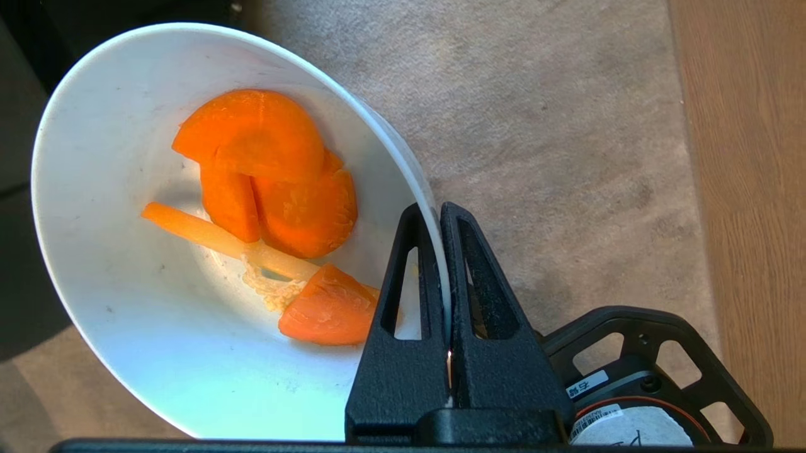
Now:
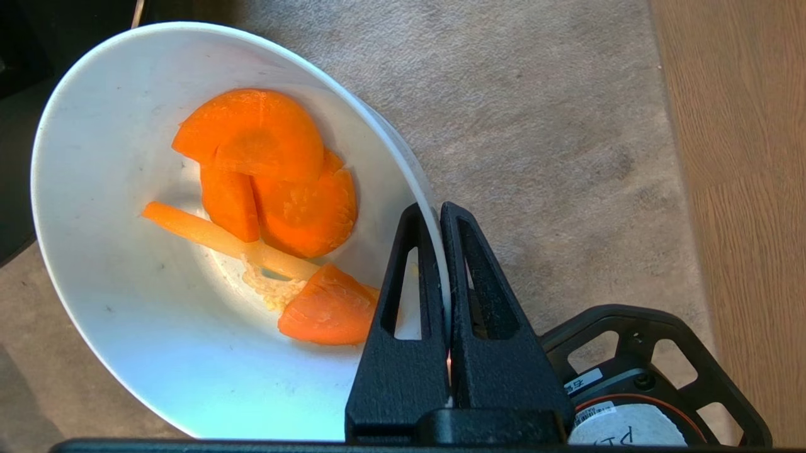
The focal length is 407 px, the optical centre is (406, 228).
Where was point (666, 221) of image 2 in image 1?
[682, 248]
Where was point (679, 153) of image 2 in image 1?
[697, 184]
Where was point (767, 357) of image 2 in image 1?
[772, 374]
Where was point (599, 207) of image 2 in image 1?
[618, 235]
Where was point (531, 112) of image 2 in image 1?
[555, 143]
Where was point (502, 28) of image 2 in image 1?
[529, 62]
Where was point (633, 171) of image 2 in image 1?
[651, 201]
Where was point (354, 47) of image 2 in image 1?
[381, 78]
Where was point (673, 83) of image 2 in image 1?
[694, 117]
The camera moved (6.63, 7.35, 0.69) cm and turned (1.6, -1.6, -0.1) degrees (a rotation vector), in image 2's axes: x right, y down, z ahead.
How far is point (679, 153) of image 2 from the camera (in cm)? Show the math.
Same point in image 1: (697, 184)
Lens distortion: small
Without the rotation = (697, 184) rotated by (-1.6, 1.6, 0.1) degrees = (714, 195)
Disparity in y = 195 - 153 = 42 px
Pixels from centre = 195 - 228 = -33 px
Depth = (focal length * move down - pixels from centre * move ahead) / disparity = (407 * 7.35 - (-33) * 0.69) / 42 = (2991.45 - (-22.77)) / 42 = 3014.22 / 42 = 71.8 cm
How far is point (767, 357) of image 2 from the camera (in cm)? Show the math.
Same point in image 1: (772, 374)
Lens distortion: small
Without the rotation = (772, 374) rotated by (-1.6, 1.6, 0.1) degrees = (797, 392)
Disparity in y = 392 - 357 = 35 px
Pixels from centre = 392 - 228 = 164 px
Depth = (focal length * move down - pixels from centre * move ahead) / disparity = (407 * 7.35 - 164 * 0.69) / 35 = (2991.45 - 113.16) / 35 = 2878.29 / 35 = 82.2 cm
